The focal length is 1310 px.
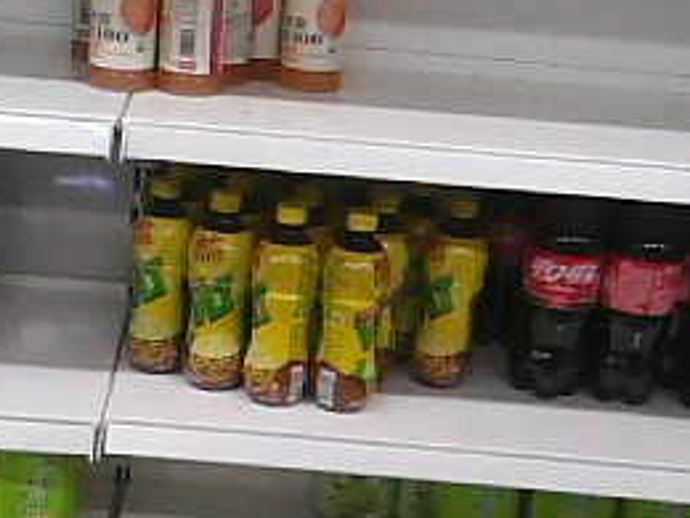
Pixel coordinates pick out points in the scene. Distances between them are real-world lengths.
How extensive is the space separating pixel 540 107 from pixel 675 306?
22.2 cm

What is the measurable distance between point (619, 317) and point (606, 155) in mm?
206

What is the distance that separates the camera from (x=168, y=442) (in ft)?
3.678

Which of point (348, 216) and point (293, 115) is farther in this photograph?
point (348, 216)

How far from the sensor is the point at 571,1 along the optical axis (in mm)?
1349

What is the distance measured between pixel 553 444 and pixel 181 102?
17.78 inches

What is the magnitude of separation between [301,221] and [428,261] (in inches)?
5.08

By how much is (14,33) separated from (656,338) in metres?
0.761

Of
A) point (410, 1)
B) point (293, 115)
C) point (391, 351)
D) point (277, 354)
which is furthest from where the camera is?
point (410, 1)

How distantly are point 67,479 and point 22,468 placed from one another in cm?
5.6

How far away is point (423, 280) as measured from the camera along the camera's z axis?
1.207 metres

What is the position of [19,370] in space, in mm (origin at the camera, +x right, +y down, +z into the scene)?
(-338, 116, 1342)

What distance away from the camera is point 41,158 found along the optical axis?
1520 millimetres

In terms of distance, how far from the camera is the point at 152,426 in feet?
3.687

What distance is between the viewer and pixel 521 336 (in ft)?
4.075

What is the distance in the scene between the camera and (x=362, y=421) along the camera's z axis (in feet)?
3.817

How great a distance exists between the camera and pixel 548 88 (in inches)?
51.71

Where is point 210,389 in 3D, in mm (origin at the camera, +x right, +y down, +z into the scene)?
(-123, 120, 1193)

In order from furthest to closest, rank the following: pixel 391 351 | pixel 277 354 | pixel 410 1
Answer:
pixel 410 1, pixel 391 351, pixel 277 354

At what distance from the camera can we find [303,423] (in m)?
1.150

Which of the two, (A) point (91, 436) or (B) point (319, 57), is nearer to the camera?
(B) point (319, 57)

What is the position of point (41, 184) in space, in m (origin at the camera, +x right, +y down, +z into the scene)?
(-0.359, -0.088, 1.537)

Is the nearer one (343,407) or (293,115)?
(293,115)
